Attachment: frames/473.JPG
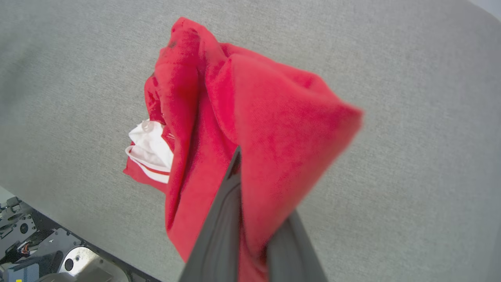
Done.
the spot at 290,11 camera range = 25.1 cm
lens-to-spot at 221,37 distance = 24.6 cm
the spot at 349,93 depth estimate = 22.6 cm
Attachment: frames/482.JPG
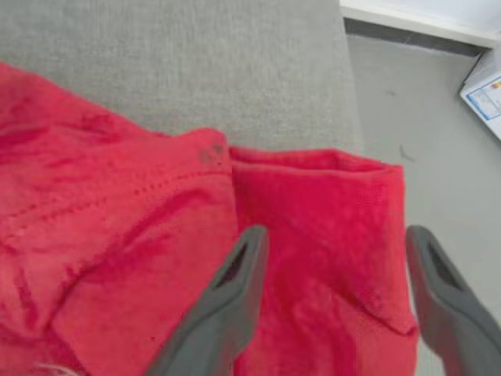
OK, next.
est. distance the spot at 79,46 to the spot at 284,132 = 9.6 cm
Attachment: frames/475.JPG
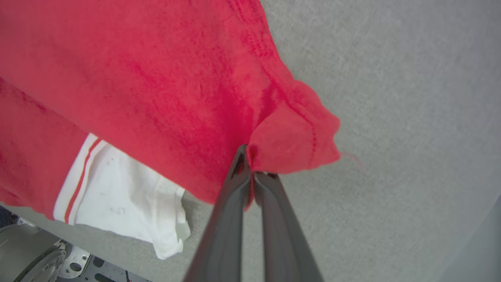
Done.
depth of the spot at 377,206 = 18.2 cm
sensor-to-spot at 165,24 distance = 14.4 cm
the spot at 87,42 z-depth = 14.2 cm
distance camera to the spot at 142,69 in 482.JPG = 18.6 cm
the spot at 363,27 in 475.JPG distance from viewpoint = 15.5 cm
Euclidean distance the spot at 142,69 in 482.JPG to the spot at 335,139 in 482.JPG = 10.0 cm
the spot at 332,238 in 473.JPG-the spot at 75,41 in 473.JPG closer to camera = the spot at 332,238 in 473.JPG
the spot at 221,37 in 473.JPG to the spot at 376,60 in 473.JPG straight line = 19.7 cm
